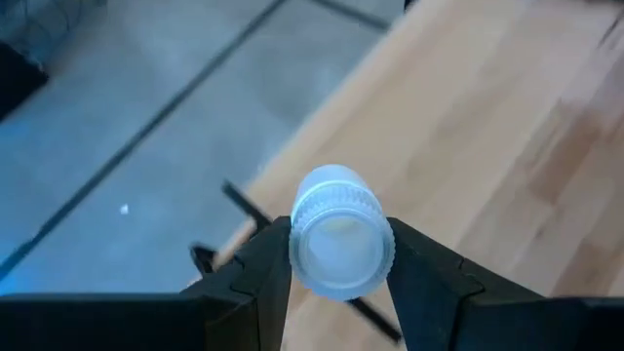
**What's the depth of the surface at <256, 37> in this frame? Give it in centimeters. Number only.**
189.8

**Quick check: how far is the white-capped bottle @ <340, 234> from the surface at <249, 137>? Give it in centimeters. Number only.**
158.2

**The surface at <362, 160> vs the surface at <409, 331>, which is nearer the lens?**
surface at <409, 331>

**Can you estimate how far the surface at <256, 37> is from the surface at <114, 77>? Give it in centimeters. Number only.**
96.6

